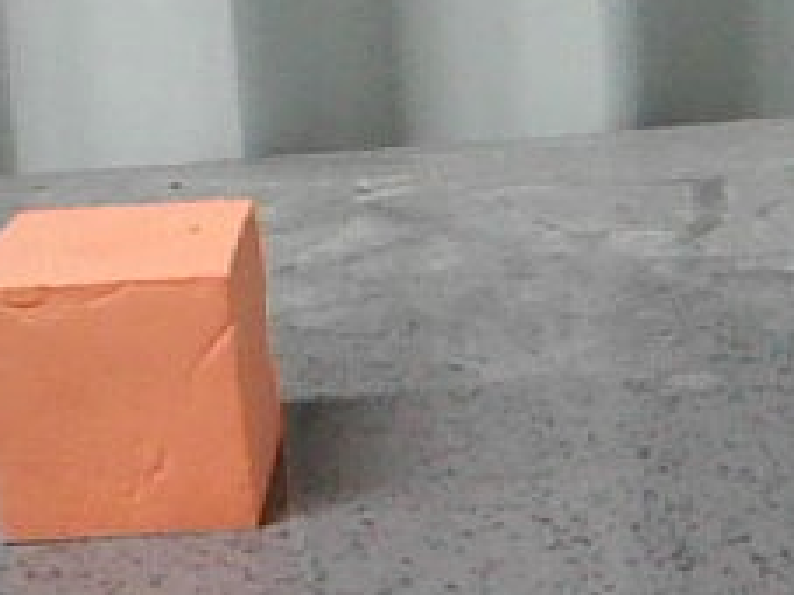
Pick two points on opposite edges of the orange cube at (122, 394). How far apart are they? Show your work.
Physical size: about 8.0 cm
Edges: (110, 208), (132, 530)
Size in pixels = sqrt((132 - 110)^2 + (530 - 208)^2) = 323 px
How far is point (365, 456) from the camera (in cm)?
43.2
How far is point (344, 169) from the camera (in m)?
0.700
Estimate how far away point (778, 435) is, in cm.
42.5
